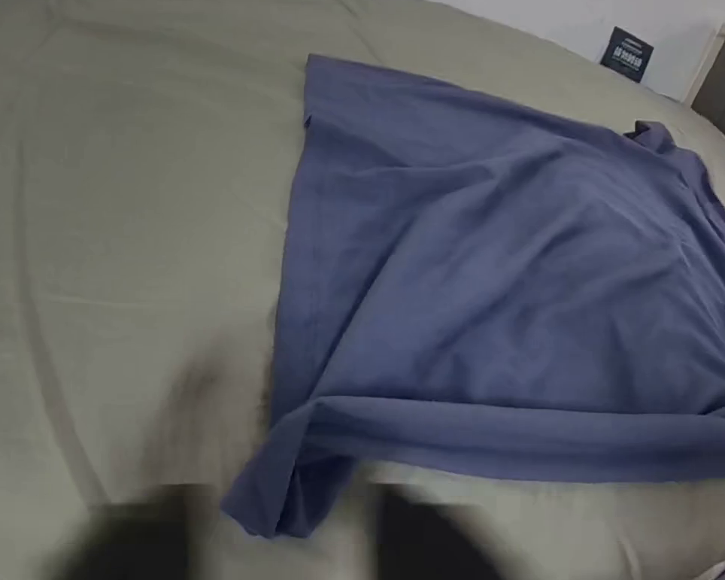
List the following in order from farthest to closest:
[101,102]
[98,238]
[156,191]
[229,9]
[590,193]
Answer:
[229,9]
[590,193]
[101,102]
[156,191]
[98,238]

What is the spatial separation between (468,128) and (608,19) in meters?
1.08

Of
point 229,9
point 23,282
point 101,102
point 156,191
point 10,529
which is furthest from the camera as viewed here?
point 229,9

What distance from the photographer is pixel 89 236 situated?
0.22 metres

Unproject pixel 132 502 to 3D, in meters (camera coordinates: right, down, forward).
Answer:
(-0.091, 0.089, 0.143)

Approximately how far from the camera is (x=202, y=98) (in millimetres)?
344

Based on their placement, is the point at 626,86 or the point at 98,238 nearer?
the point at 98,238

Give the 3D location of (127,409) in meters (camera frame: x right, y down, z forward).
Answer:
(-0.104, 0.054, 0.167)

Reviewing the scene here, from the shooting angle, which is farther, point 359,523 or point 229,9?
point 229,9

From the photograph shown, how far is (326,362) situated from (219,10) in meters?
0.58

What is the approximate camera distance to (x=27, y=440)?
0.465 feet

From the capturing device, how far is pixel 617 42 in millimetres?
1044

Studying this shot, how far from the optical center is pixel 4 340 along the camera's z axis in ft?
0.55

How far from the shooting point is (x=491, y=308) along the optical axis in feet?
0.85

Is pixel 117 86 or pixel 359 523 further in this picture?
pixel 117 86

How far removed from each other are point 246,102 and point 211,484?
0.32 meters

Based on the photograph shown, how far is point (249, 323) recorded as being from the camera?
0.703 ft

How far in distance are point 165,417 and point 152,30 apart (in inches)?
20.06

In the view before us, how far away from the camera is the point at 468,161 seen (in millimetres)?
359

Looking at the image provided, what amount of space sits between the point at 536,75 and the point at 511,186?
446 mm

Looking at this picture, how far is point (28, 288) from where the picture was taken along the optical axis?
0.622 ft

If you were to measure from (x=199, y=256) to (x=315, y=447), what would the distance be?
132mm

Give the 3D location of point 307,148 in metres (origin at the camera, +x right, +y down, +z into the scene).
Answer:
(-0.040, -0.111, 0.321)
